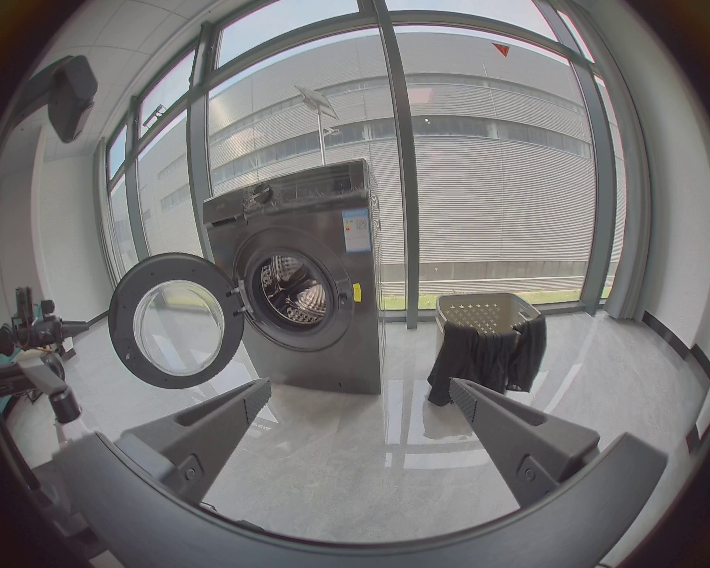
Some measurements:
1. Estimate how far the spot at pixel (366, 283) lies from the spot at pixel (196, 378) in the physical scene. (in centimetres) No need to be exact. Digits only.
67
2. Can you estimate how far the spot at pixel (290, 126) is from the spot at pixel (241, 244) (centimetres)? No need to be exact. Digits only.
94
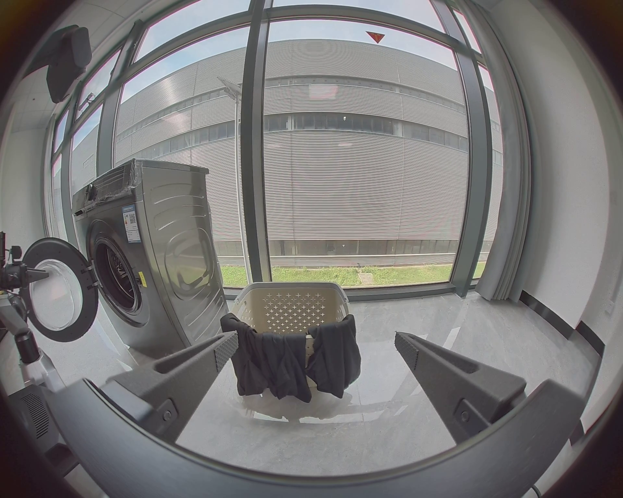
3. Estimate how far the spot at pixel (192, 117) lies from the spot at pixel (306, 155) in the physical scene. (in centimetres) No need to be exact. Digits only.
80
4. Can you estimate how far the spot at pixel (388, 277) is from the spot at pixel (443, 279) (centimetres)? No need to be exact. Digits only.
53
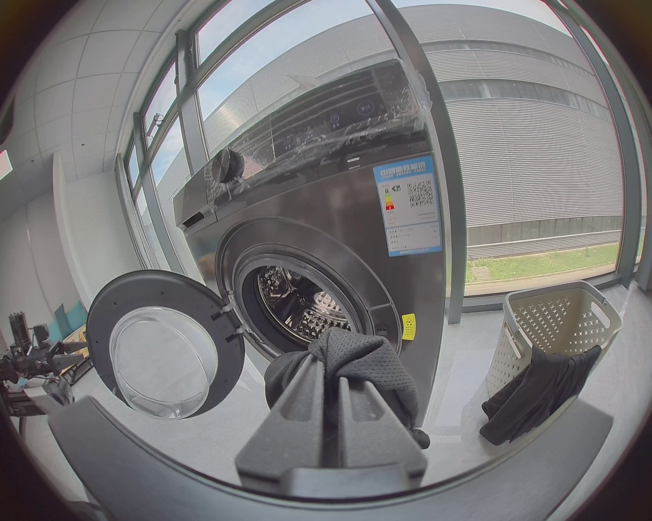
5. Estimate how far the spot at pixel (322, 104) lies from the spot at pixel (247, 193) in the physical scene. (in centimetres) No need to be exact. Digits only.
17
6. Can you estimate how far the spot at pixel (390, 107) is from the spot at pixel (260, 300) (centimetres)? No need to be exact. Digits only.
52
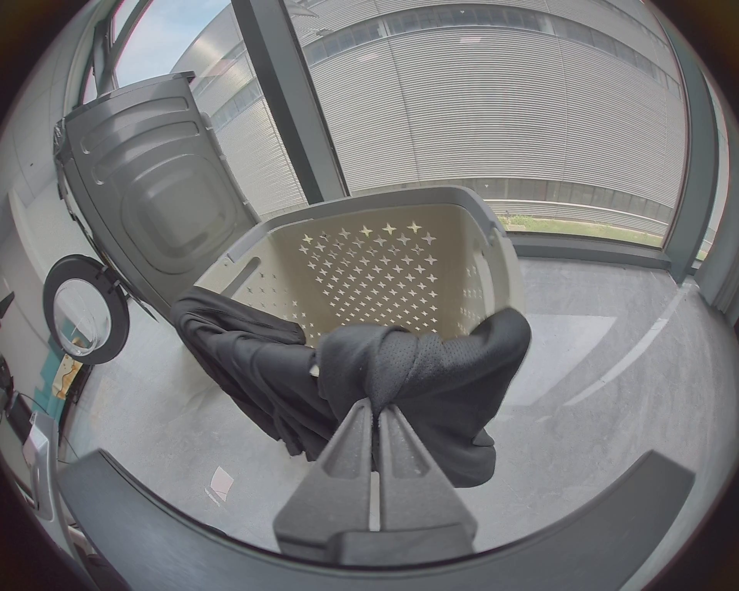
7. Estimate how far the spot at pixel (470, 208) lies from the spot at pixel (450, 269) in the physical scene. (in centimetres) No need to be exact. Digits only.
12
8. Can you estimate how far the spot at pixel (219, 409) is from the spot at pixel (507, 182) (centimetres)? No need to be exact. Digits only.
116
